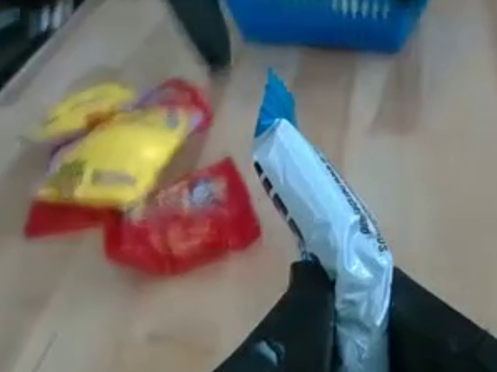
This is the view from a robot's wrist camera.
**Question:** If the picture were rotated 90 degrees to the left, would the yellow packet at pixel (97,104) sit above or below the red packet at pixel (192,222)?
**Answer:** below

**Question:** If a sideways scanning beam hits the red packet at pixel (192,222) after the yellow packet at pixel (97,104), is it travelling toward the right or left?
**Answer:** right

